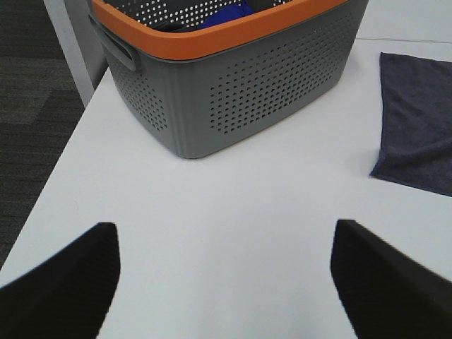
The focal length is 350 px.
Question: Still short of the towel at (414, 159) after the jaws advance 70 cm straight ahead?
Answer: No.

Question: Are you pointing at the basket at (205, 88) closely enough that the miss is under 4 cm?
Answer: Yes.

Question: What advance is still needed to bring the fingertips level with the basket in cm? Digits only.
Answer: 28.3

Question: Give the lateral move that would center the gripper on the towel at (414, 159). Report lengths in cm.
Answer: 25.5 to the right

